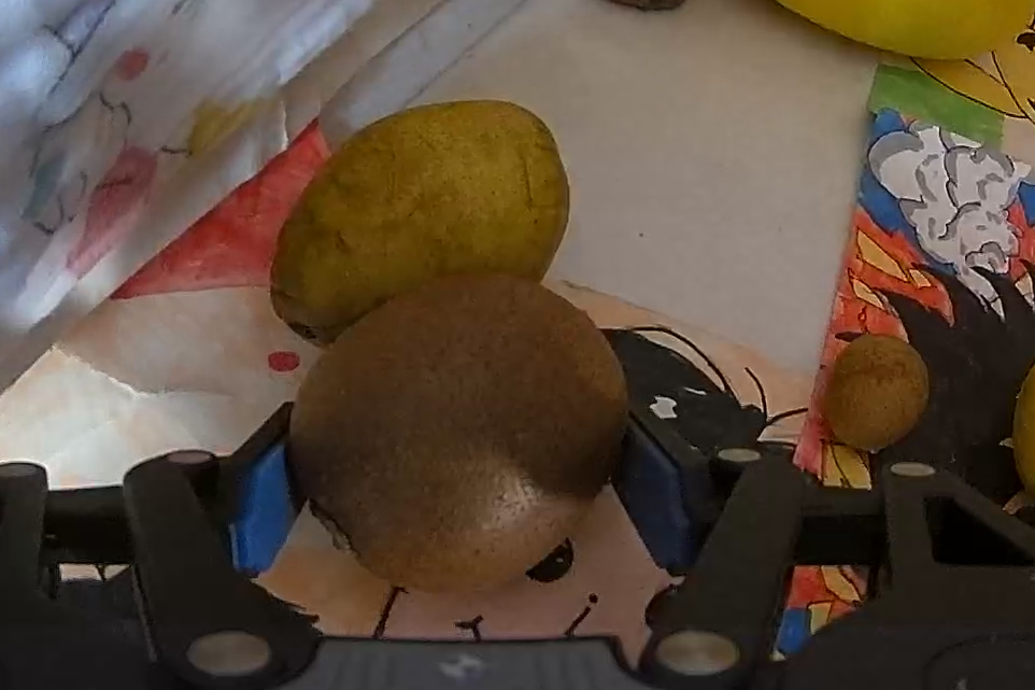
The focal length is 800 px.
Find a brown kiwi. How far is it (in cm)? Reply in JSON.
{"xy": [458, 425], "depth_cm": 11.8}
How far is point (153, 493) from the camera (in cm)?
8.8
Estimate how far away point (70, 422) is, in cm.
15.7
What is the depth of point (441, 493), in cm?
11.6
